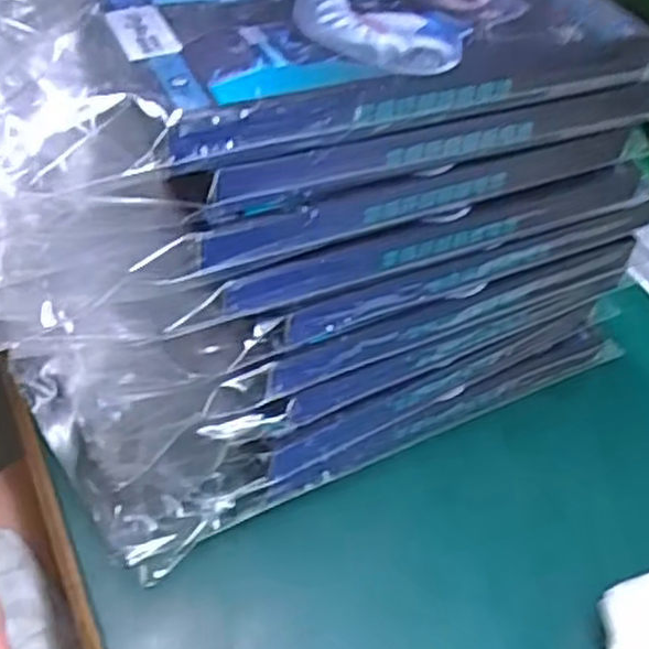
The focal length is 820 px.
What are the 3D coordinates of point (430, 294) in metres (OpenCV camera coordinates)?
(0.037, -0.010, 0.289)

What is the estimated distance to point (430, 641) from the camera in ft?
0.911

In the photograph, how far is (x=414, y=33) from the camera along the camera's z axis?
9.76 inches

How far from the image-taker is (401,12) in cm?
25.6

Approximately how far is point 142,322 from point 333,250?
0.206 feet

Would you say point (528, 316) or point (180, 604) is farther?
point (528, 316)

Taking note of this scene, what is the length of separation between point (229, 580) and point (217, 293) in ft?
0.349

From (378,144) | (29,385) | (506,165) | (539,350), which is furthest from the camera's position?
(539,350)

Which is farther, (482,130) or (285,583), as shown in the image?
(285,583)

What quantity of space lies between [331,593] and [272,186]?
0.142m

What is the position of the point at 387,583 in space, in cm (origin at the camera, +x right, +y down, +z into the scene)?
(2.2, 9.0, 28.7)

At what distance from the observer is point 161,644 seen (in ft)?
0.883

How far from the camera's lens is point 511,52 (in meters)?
0.252

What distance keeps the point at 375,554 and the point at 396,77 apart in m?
0.162

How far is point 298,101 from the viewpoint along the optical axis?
0.222 metres

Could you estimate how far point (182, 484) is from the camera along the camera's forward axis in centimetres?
28.6

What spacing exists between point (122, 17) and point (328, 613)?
0.203m

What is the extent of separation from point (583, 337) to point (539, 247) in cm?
7.3

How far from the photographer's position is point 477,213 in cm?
27.9

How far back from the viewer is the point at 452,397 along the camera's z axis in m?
0.330

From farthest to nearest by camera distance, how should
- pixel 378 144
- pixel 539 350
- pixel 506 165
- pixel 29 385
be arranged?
1. pixel 539 350
2. pixel 29 385
3. pixel 506 165
4. pixel 378 144

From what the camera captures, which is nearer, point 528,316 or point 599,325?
point 528,316

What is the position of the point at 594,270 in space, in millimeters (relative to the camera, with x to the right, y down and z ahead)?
(105, -21, 327)
